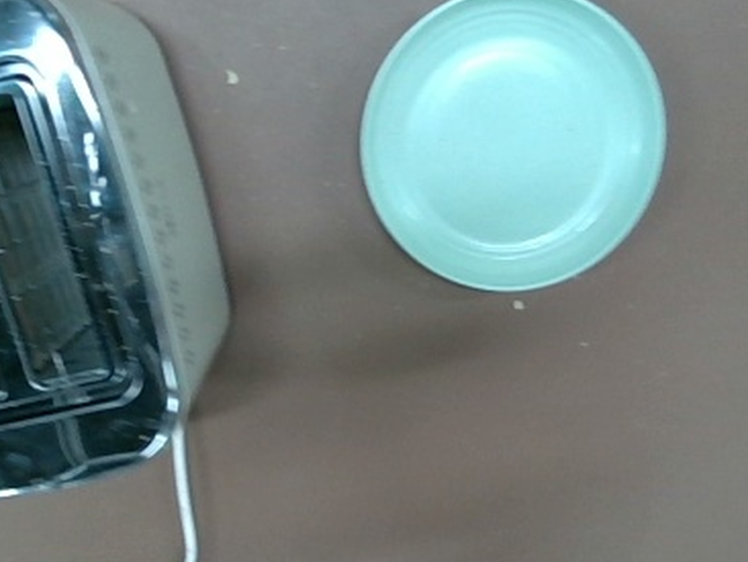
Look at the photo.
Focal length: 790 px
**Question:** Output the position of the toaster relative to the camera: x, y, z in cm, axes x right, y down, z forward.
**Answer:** -15.4, -8.8, 35.1

